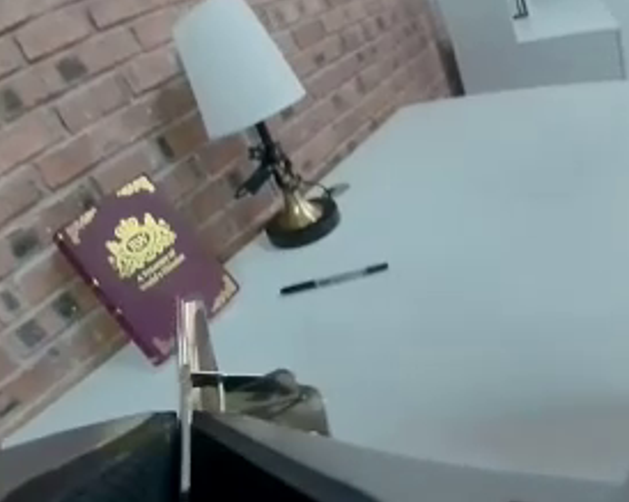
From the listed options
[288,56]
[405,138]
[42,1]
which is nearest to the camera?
[42,1]

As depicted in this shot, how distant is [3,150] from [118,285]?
0.804 ft

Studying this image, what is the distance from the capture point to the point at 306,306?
0.447 metres

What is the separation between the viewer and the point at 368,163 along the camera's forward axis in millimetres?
767

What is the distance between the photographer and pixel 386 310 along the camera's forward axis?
1.325 ft

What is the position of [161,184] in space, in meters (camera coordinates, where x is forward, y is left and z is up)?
(0.503, 0.235, 0.107)

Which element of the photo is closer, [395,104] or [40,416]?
[40,416]

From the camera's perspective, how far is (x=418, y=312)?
1.270ft

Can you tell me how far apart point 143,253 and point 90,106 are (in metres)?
0.236

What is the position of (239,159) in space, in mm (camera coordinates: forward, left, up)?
(620, 130, 171)

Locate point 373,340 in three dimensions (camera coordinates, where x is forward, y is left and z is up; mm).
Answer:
(373, -62, -91)

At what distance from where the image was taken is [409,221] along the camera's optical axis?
535 mm

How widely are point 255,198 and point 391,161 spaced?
290 mm

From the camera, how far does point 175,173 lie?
520 mm

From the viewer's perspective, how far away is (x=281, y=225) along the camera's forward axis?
1.943 feet

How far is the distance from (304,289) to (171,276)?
180 mm

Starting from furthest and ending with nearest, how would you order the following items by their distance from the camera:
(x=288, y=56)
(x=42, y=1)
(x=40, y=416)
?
(x=288, y=56), (x=40, y=416), (x=42, y=1)

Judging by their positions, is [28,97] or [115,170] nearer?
[28,97]

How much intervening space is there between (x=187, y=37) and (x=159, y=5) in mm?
157

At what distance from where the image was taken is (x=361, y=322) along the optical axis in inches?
15.71

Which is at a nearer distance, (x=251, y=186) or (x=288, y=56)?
(x=251, y=186)

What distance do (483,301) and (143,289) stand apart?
1.275 ft

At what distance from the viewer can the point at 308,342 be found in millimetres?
394
